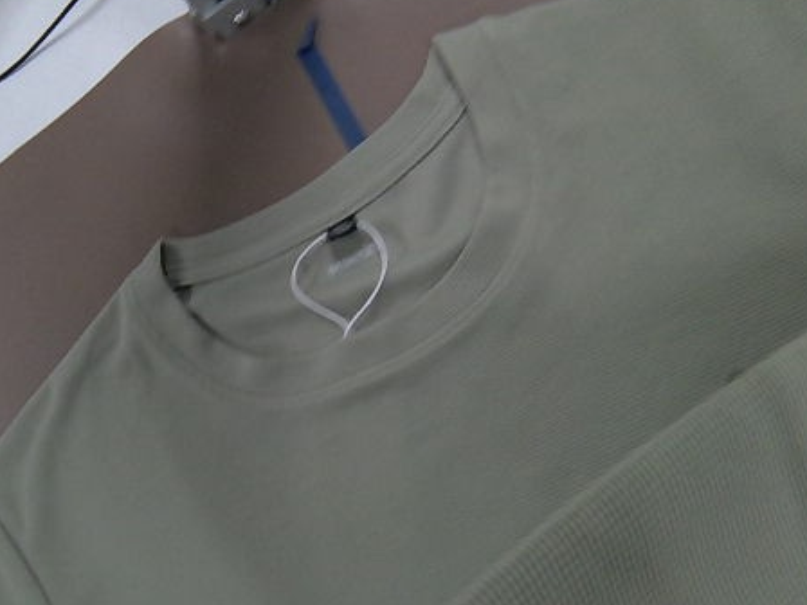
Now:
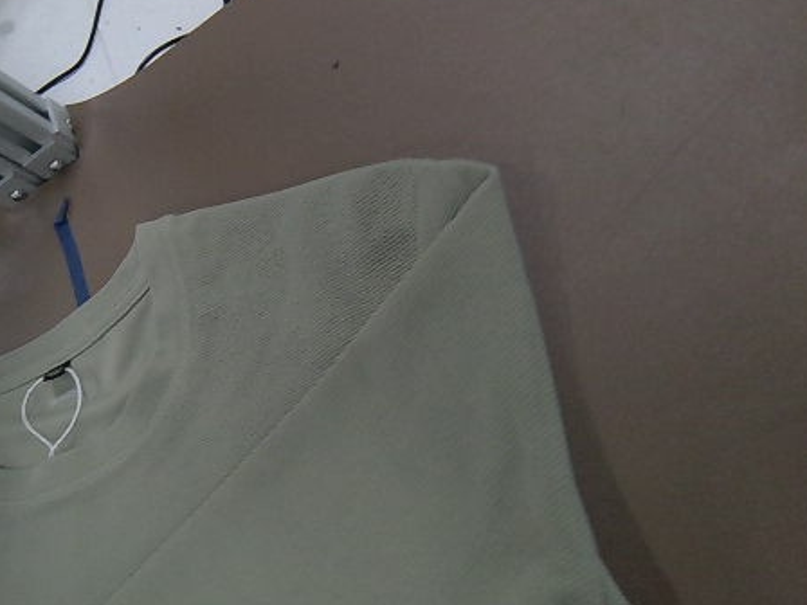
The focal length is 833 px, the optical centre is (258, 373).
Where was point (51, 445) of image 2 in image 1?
[345, 320]
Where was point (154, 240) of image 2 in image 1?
[471, 49]
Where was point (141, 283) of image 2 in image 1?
[453, 107]
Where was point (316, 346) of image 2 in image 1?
[748, 154]
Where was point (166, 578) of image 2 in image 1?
[558, 462]
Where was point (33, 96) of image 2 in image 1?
out of view
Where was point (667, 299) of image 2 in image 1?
out of view
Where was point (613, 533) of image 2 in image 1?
out of view
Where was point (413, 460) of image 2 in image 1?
out of view
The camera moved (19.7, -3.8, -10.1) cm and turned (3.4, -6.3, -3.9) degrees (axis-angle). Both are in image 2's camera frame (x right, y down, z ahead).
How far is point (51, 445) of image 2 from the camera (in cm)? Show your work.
Same point in image 1: (345, 320)
Lens distortion: small
Corrected for the turn = (345, 320) rotated by (-3.4, 6.3, 3.9) degrees = (441, 378)
Shift in x = 441 - 51 = 390 px
Pixels from centre = 441 - 258 = 183 px
Depth = (focal length * move right - pixels from centre * move ahead) / shift = (833 * 19.7 - 183 * (-10.1)) / 390 = (16410.1 - (-1848.3)) / 390 = 18258.4 / 390 = 46.8 cm
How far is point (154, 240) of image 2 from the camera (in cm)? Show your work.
Same point in image 1: (471, 49)
Lens distortion: small
Corrected for the turn = (471, 49) rotated by (-3.4, 6.3, 3.9) degrees = (587, 113)
Shift in x = 587 - 154 = 433 px
Pixels from centre = 587 - 258 = 329 px
Depth = (focal length * move right - pixels from centre * move ahead) / shift = (833 * 19.7 - 329 * (-10.1)) / 433 = (16410.1 - (-3322.9)) / 433 = 19733 / 433 = 45.6 cm
